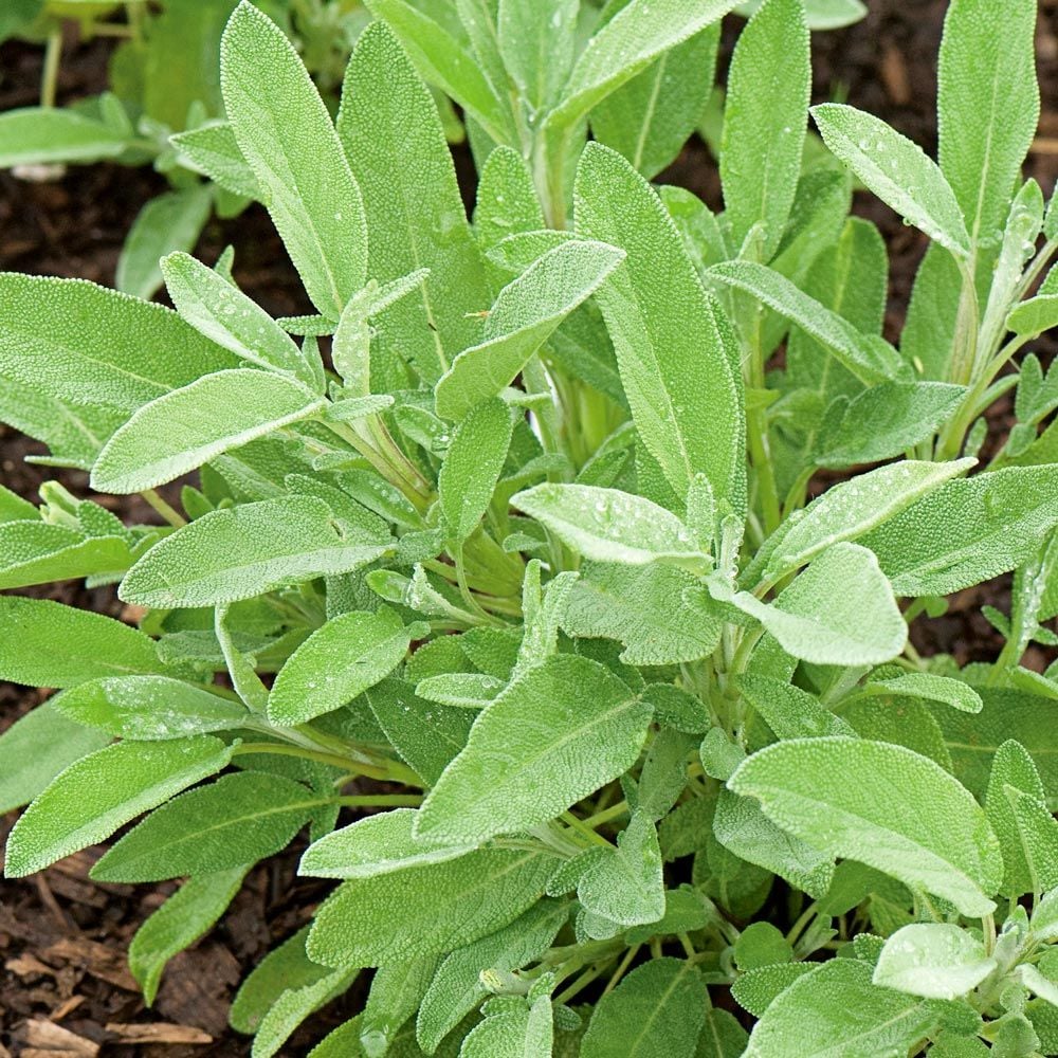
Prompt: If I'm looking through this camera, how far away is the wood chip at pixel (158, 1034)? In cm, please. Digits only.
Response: 63.8

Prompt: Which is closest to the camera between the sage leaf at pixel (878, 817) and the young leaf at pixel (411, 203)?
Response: sage leaf

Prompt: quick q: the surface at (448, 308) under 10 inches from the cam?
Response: no

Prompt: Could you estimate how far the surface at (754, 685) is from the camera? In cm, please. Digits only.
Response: 51.7

